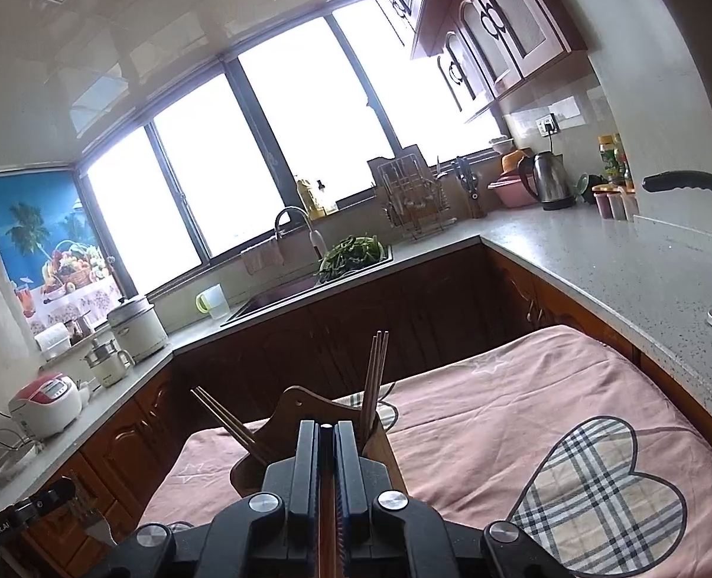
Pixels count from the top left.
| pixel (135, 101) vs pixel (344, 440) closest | pixel (344, 440) |
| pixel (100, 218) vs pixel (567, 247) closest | pixel (567, 247) |
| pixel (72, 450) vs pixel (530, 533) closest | pixel (530, 533) |
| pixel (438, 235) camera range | 1.550 m |
